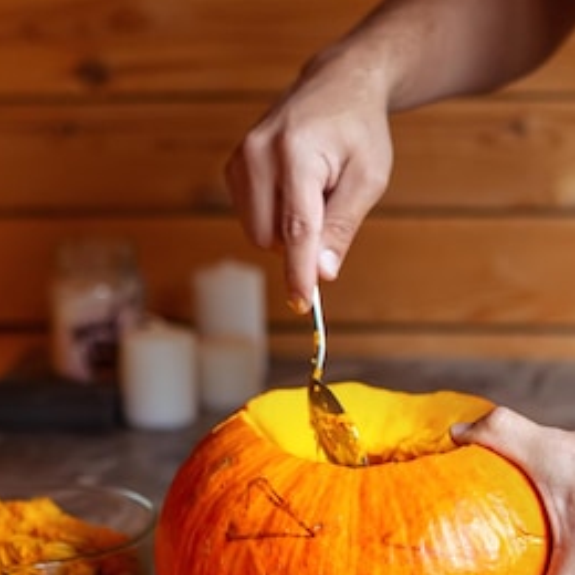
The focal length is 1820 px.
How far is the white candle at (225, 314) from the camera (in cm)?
190.8
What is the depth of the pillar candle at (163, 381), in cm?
182.4
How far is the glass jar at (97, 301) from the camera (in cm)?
190.2
